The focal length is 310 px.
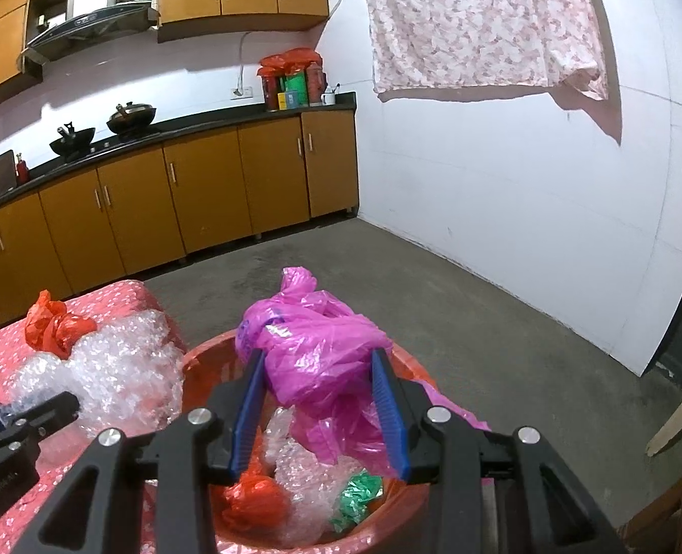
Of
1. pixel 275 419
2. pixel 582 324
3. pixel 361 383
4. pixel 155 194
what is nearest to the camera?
pixel 361 383

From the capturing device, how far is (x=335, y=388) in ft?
0.334

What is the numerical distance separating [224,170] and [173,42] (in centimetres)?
111.5

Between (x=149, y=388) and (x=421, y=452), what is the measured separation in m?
0.120

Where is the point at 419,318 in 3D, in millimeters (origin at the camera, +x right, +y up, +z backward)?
(298, -154, -1138)

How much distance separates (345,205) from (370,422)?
1965mm

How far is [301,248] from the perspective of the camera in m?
1.727

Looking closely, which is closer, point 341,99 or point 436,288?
point 436,288

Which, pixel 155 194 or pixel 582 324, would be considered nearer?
pixel 582 324

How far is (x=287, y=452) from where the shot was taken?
34.2 cm

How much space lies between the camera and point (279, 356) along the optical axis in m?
0.106

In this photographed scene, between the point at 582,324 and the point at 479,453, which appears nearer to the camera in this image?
the point at 479,453

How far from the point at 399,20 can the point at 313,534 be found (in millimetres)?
1763

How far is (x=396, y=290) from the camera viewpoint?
1.313 metres

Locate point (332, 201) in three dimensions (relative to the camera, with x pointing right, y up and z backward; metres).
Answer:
(-0.052, 0.482, -1.941)

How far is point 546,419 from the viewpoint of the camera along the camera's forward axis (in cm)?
67.5

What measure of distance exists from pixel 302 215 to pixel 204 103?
1.057 meters

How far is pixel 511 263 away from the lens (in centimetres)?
117.8

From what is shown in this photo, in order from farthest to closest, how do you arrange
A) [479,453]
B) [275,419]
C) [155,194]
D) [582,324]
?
1. [155,194]
2. [582,324]
3. [275,419]
4. [479,453]

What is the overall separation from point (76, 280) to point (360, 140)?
1.881 m

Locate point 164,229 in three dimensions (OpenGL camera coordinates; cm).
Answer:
(-94.2, 26.3, -146.7)

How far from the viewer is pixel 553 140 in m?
0.823

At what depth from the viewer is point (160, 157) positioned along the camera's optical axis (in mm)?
1300
